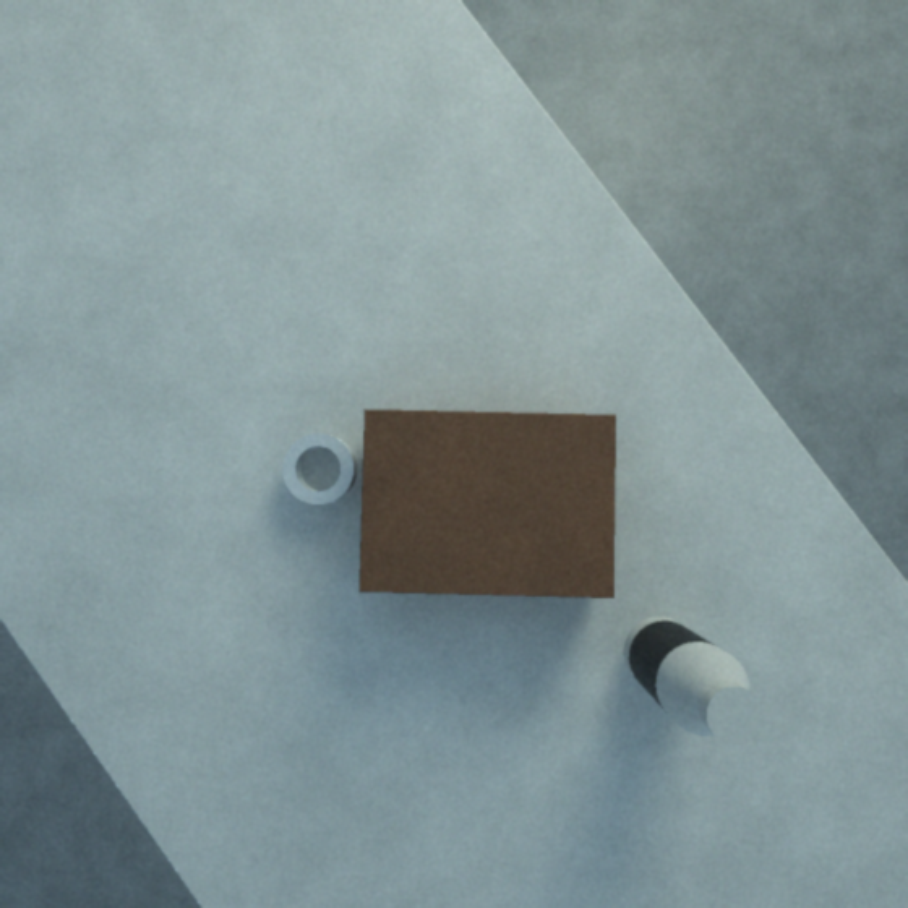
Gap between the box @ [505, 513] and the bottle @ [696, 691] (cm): 3.9
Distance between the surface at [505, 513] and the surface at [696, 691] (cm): 15.1
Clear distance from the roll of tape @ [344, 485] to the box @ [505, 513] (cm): 1.1
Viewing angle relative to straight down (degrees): 3
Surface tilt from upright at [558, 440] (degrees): 90
